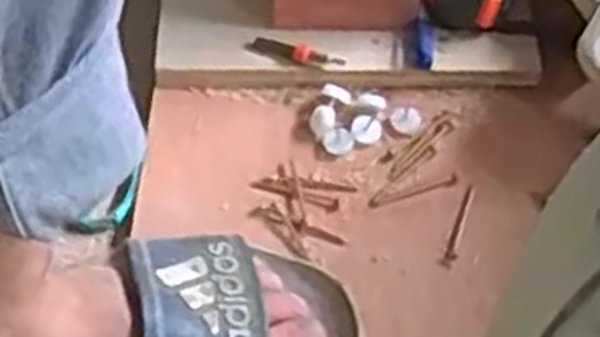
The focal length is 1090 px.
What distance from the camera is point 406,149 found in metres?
0.72

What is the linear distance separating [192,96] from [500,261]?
0.24 meters

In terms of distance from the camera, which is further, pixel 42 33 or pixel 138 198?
pixel 138 198

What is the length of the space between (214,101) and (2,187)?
1.242 ft

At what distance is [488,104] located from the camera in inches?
29.24

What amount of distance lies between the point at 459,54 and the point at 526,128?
0.07 m

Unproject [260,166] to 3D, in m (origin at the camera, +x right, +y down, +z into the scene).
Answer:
(-0.026, -0.001, 0.711)

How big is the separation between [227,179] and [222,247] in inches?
3.67

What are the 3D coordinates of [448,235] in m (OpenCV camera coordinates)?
(0.092, 0.042, 0.672)

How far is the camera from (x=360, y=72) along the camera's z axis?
0.74 m

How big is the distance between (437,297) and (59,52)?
13.87 inches

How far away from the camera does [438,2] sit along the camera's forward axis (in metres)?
0.76

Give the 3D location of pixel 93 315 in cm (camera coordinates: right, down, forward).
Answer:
(-10.5, 7.5, 55.3)

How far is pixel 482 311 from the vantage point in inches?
24.88

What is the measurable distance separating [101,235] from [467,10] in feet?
0.96

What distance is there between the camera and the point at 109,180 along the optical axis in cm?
41.7

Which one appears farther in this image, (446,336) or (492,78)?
(492,78)

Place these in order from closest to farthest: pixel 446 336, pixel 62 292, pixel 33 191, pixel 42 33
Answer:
pixel 42 33, pixel 33 191, pixel 62 292, pixel 446 336

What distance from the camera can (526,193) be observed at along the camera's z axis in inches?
27.22

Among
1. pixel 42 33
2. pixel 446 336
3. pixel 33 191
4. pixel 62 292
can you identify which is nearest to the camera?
pixel 42 33

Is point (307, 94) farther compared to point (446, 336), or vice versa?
point (307, 94)

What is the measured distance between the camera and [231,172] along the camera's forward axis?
2.315 feet

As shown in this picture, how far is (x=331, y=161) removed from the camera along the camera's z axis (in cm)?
71.5
